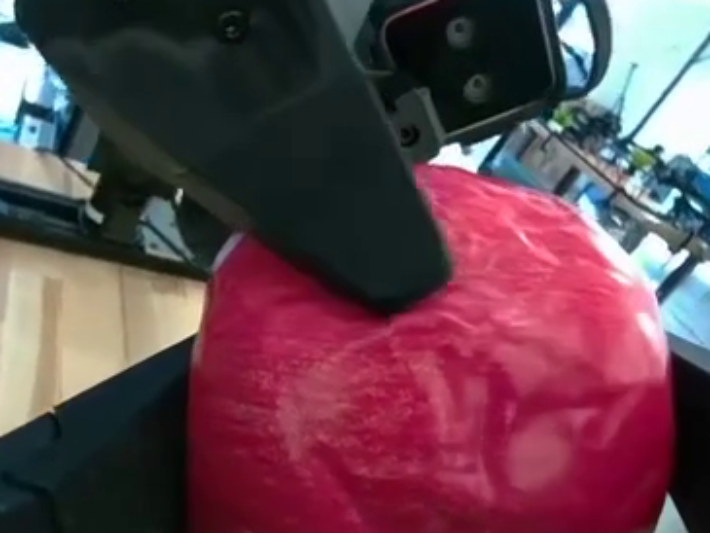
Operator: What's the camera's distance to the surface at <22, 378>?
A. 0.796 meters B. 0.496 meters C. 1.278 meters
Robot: B. 0.496 meters
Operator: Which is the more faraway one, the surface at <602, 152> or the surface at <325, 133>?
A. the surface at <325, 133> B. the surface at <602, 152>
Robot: B. the surface at <602, 152>
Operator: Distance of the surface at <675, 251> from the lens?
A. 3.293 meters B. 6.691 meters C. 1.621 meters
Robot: A. 3.293 meters
